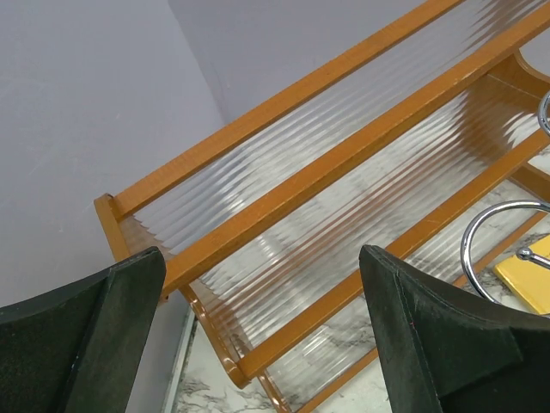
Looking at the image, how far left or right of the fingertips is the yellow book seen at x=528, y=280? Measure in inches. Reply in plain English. From here, 13 in to the right.
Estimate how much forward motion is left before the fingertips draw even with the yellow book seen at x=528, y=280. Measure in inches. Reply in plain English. The yellow book seen at x=528, y=280 is 5 in ahead.
